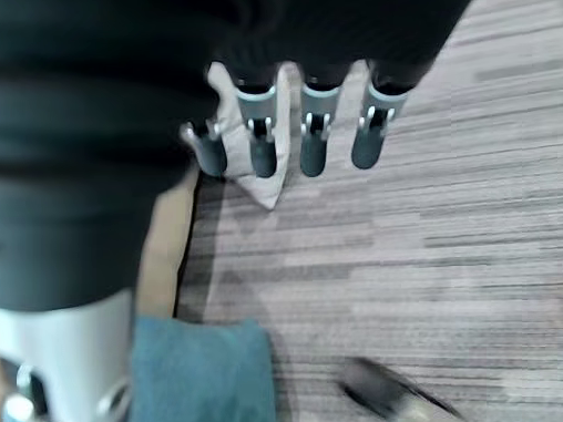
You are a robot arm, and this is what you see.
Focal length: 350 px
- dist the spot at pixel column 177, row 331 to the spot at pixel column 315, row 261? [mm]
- 301 mm
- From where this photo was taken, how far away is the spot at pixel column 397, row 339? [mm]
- 547 mm
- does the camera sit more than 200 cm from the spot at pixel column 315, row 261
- no
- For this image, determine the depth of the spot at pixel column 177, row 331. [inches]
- 16.7 in
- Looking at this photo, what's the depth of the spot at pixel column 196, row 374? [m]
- 0.415 m
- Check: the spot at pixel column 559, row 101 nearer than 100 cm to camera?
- yes
